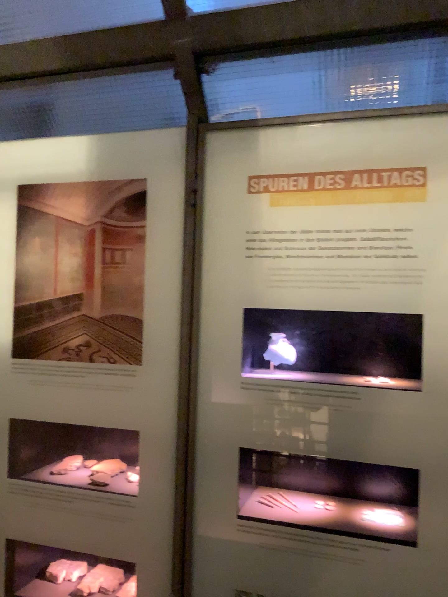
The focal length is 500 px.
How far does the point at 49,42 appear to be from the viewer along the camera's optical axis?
1.09 meters

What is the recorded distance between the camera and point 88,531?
1188 mm

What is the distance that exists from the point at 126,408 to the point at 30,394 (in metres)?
0.27

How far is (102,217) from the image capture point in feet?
3.96

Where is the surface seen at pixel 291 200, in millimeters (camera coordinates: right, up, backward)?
(146, 195, -1063)

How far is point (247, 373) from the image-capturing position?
109 centimetres

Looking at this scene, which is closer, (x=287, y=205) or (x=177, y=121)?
(x=287, y=205)

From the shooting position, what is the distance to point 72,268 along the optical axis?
1224mm

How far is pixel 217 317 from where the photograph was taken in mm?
1103

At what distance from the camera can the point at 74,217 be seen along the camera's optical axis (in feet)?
4.03

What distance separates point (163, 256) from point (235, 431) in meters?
0.42

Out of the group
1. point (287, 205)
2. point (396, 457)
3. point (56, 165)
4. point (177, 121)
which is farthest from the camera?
point (56, 165)

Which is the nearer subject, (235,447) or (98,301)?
(235,447)

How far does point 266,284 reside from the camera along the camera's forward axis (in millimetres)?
1073

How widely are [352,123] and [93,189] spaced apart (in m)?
0.62

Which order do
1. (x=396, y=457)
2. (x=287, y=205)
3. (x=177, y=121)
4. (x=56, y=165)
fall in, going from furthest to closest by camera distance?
(x=56, y=165) → (x=177, y=121) → (x=287, y=205) → (x=396, y=457)

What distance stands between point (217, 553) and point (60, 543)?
41 cm

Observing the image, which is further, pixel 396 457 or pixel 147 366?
pixel 147 366

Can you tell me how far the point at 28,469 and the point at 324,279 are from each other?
3.04ft

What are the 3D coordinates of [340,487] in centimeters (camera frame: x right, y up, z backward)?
(29, -48, -123)

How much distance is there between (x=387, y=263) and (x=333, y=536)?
0.57 meters

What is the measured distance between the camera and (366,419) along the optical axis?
3.29 feet

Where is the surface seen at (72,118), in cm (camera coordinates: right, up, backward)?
(-37, 42, -121)
